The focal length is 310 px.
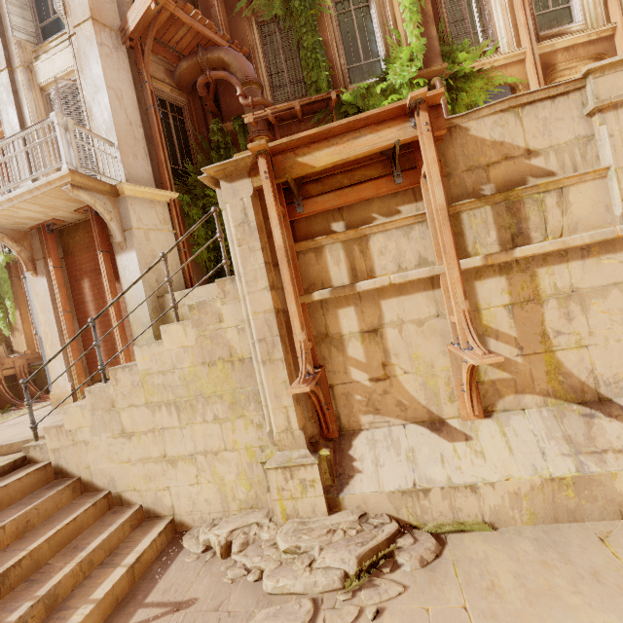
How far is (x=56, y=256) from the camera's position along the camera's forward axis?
741 cm

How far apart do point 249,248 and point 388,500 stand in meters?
3.32

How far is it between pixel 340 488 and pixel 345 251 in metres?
2.84

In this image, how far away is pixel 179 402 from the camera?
429cm

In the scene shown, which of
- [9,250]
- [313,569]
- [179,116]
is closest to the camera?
[313,569]

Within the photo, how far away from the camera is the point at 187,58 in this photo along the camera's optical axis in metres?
8.18

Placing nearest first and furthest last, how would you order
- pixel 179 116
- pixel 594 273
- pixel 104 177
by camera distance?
pixel 594 273
pixel 104 177
pixel 179 116

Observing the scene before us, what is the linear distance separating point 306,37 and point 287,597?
38.7 ft

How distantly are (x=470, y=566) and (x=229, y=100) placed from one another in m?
10.9

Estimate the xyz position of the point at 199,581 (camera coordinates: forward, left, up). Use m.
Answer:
(3.44, 1.24, -2.98)

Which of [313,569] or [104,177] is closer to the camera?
[313,569]

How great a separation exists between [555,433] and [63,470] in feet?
21.7

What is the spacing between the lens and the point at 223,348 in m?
4.14

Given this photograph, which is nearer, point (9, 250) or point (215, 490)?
point (215, 490)

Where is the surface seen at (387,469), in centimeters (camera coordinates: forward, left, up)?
(365, -90, -185)

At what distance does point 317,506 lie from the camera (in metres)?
3.60

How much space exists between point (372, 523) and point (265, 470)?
1.37 m

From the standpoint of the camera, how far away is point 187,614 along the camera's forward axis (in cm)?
306

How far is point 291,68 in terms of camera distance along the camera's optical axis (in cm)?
929

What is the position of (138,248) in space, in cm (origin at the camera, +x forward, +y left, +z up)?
(680, 377, 137)

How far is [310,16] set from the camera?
28.2 feet

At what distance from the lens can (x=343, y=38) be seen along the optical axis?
9.12m
